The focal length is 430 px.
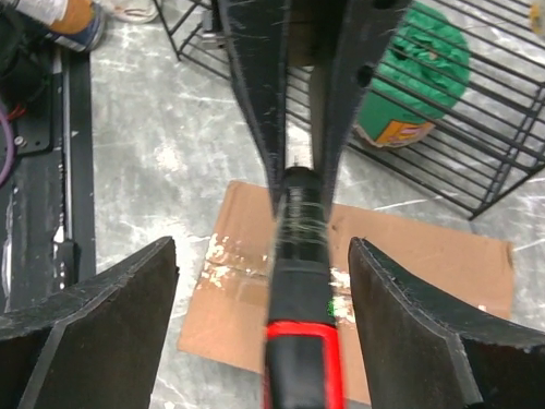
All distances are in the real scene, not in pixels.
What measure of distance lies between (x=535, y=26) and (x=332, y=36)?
33.5cm

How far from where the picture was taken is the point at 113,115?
0.560 meters

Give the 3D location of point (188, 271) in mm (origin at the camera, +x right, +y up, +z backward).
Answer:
(-97, -76, -493)

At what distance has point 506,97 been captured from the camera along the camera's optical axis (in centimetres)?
48.4

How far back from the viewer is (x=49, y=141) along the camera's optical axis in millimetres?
545

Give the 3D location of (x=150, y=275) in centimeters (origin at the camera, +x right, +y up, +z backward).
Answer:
(-3.5, -2.0, -12.5)

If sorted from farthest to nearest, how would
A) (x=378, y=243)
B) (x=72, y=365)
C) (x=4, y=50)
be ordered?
(x=4, y=50)
(x=378, y=243)
(x=72, y=365)

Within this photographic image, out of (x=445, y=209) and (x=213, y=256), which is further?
(x=445, y=209)

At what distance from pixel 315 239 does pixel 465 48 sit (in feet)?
1.149

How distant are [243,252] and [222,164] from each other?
171mm

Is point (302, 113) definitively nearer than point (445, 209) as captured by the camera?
No

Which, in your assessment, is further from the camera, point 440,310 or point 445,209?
point 445,209

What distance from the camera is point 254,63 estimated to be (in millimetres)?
151

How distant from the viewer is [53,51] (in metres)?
0.597

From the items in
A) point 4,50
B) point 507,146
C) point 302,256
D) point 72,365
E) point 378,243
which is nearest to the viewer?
point 72,365

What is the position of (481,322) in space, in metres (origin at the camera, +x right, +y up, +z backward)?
(0.037, -0.021, -0.075)

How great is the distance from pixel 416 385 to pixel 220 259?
12.50 inches

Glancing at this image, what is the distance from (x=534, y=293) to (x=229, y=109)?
41.5 centimetres

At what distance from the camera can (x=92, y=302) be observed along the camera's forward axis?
9.3cm

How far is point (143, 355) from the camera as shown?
0.397 ft

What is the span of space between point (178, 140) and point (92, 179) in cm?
11.8

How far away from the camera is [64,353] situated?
77 mm

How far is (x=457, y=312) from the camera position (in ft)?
0.270
